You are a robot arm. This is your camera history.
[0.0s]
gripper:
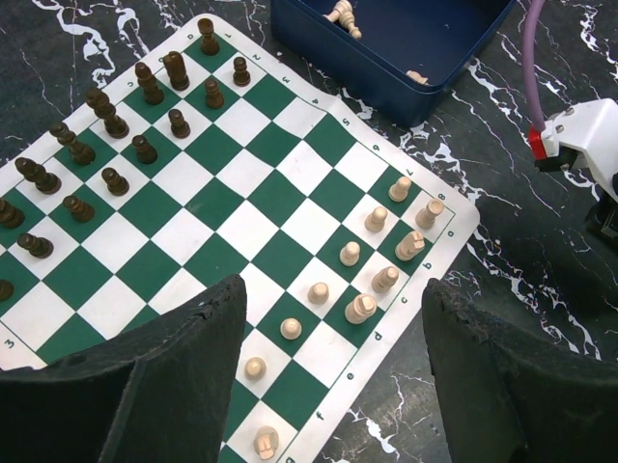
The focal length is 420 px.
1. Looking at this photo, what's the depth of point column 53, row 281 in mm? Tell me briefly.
About 326 mm from the camera.
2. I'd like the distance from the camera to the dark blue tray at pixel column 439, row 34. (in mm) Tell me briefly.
Roughly 429 mm from the viewpoint.
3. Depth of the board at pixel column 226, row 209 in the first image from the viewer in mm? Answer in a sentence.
The board at pixel column 226, row 209 in the first image sits about 353 mm away.
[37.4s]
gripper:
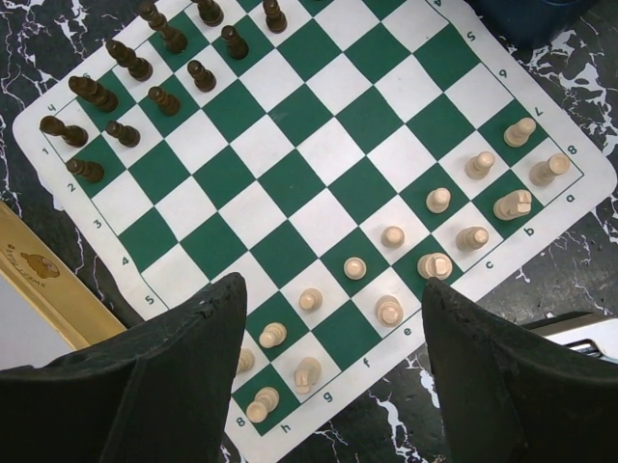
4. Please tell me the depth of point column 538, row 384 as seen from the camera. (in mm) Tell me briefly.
61 mm from the camera.
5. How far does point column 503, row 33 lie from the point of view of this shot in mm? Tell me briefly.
300 mm or so.
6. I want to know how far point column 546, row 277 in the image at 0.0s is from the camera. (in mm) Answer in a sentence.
I'd say 354 mm.
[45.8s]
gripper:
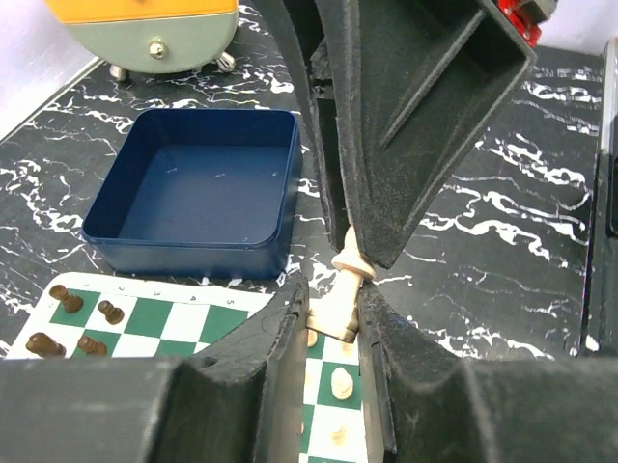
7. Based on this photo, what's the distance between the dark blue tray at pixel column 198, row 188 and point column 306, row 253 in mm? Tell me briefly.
Straight line: 155 mm.
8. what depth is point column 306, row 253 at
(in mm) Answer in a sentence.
It's roughly 424 mm from the lens.
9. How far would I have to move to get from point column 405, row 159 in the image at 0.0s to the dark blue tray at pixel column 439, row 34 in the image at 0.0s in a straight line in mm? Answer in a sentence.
It's about 158 mm.
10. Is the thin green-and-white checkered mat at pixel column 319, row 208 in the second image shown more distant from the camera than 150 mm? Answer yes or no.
Yes.
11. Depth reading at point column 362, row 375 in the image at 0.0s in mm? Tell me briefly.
Estimated at 317 mm.
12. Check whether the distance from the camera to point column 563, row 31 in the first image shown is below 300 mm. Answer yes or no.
No.
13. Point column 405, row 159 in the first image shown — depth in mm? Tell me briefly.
Estimated at 380 mm.
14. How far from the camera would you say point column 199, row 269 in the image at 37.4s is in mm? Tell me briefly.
Around 315 mm.
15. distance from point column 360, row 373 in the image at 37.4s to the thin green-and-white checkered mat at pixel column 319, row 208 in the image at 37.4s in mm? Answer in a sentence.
I get 122 mm.
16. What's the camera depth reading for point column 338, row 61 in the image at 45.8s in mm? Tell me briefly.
116 mm.
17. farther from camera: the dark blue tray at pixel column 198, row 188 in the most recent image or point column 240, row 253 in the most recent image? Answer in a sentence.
That's the dark blue tray at pixel column 198, row 188 in the most recent image.
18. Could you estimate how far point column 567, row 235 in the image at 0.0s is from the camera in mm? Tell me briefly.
About 368 mm.
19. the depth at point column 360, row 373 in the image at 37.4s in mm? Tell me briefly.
About 292 mm from the camera.
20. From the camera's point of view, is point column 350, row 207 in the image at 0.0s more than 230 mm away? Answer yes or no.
Yes.
